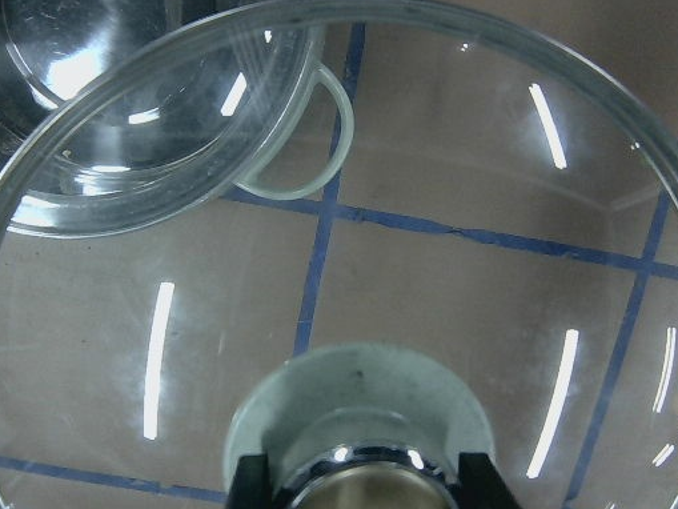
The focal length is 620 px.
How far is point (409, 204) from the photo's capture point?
43.7cm

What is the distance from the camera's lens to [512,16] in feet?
1.357

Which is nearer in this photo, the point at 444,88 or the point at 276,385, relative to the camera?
the point at 276,385

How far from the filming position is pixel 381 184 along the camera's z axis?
0.433 m

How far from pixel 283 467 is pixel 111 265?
0.332 meters

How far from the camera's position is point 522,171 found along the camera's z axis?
436mm

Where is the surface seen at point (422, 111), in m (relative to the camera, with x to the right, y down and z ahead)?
(0.057, -0.097, 0.423)

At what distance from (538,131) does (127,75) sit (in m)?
0.325

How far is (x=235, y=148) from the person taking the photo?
296 mm

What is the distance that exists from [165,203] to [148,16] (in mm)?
141

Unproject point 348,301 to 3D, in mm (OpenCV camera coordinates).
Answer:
(7, 34, 450)

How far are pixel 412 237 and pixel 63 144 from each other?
29.7 centimetres

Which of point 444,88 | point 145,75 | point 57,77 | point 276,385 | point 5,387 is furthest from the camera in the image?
point 5,387

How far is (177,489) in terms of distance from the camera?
47.5cm

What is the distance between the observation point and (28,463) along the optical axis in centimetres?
46.1

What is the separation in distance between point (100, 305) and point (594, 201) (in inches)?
14.14

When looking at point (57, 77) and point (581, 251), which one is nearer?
point (57, 77)

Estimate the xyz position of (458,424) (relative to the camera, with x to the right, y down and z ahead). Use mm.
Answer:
(30, 43, 156)

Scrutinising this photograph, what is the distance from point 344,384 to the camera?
0.493ft

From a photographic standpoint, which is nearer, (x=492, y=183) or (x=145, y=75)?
(x=145, y=75)

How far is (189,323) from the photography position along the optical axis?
446 mm

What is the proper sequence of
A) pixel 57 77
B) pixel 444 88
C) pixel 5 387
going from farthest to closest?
pixel 5 387, pixel 444 88, pixel 57 77

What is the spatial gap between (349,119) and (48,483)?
36.3 cm
